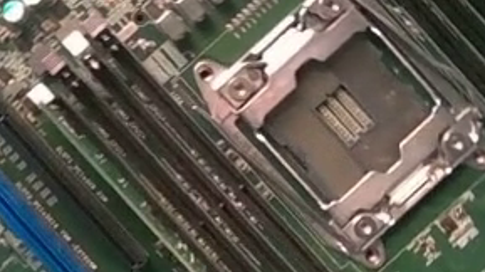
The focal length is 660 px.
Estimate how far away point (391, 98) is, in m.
0.251
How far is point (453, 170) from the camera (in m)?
0.254
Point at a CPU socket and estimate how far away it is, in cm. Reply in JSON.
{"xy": [359, 120], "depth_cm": 25.3}
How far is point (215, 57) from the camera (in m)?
0.254
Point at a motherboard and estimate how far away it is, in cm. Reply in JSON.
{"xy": [255, 98], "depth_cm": 24.5}
